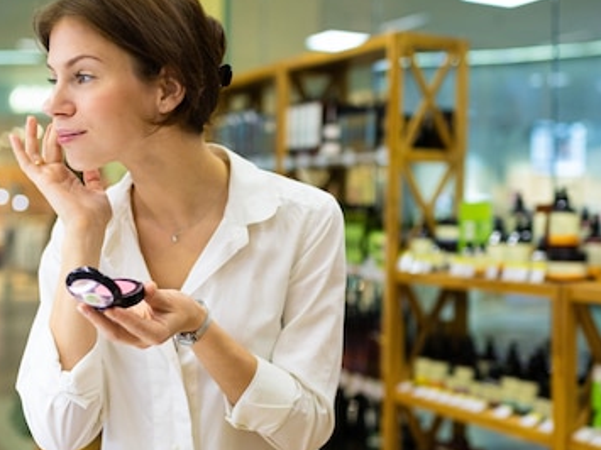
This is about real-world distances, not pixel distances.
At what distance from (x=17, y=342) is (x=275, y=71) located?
283 centimetres

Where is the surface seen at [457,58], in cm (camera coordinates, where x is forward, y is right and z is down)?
(427, 64, -68)

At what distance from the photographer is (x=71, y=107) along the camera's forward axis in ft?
4.78

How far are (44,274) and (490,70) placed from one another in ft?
10.7

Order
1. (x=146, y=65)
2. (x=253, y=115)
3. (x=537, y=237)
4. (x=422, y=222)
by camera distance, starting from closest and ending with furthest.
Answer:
(x=146, y=65)
(x=537, y=237)
(x=422, y=222)
(x=253, y=115)

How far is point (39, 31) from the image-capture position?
60.5 inches

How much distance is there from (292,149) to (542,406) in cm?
201

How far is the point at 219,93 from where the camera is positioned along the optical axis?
1607 millimetres

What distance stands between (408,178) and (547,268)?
92 cm

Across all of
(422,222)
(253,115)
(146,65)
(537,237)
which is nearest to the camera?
(146,65)

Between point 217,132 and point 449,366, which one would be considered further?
point 217,132

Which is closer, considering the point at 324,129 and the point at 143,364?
the point at 143,364

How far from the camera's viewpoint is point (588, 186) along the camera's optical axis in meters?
4.08

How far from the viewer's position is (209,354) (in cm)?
139

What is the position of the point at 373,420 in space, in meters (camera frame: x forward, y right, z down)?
(4.57, 0.32, 0.86)

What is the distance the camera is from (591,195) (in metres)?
4.07

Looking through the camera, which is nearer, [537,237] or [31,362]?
[31,362]

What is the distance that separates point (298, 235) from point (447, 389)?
2459mm

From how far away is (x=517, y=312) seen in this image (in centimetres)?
428

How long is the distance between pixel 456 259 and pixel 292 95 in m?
1.78

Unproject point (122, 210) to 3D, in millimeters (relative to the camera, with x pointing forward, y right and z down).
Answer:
(1627, -275, -22)

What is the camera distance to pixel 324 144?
4701 mm

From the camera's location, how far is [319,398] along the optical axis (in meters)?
1.52
